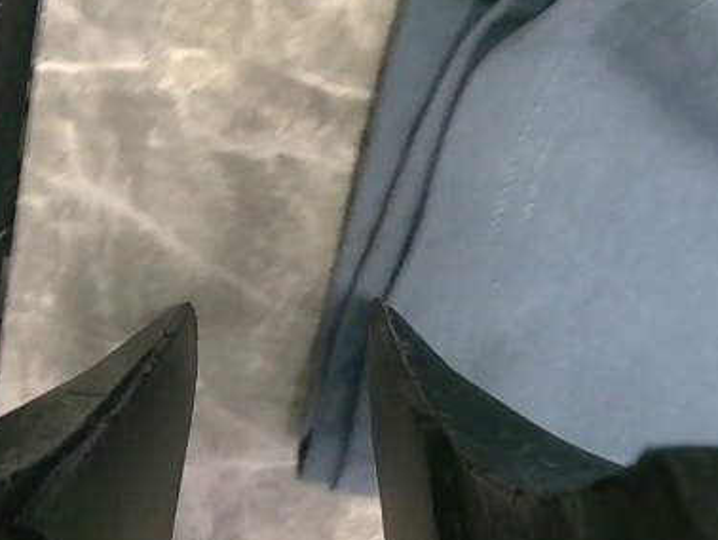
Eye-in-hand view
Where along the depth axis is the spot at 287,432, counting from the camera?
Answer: That's 16.7 cm.
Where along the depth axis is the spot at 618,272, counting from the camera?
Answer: That's 16.0 cm.
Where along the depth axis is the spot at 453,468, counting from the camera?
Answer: That's 7.5 cm.
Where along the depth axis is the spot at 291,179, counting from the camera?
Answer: That's 14.2 cm.
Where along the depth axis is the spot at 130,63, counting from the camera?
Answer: That's 12.7 cm.
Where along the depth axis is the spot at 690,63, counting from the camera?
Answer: That's 12.3 cm.
